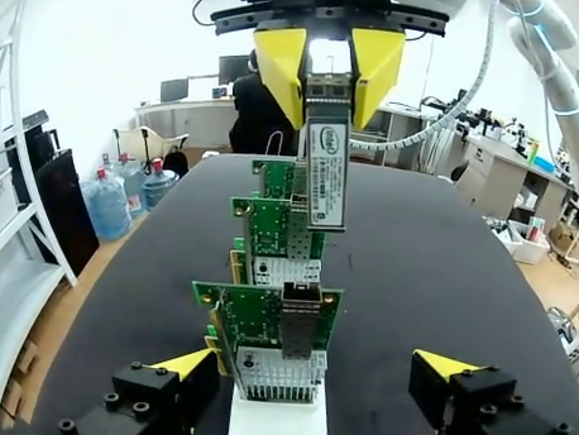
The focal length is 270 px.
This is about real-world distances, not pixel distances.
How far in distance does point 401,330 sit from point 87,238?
184.2 cm

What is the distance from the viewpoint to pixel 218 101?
2192 mm

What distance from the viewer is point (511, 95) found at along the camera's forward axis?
2.163 meters

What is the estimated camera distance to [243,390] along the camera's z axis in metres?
0.147

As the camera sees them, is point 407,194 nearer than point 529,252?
Yes

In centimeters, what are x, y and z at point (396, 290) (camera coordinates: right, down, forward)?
(13.4, 8.9, 30.6)

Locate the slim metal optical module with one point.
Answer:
(326, 175)

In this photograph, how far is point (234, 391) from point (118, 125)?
8.897ft

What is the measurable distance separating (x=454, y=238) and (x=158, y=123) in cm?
326.8

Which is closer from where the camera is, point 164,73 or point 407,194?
point 407,194

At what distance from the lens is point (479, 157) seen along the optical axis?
5.205 ft

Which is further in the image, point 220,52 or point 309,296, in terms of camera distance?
point 220,52

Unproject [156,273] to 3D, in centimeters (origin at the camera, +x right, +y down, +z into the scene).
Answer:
(-17.8, 6.8, 31.5)

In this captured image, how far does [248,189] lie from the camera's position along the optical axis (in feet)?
1.721

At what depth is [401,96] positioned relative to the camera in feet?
8.465

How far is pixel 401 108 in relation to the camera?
2.369m

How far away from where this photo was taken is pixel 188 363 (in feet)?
0.274

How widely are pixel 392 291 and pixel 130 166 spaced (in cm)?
200.6
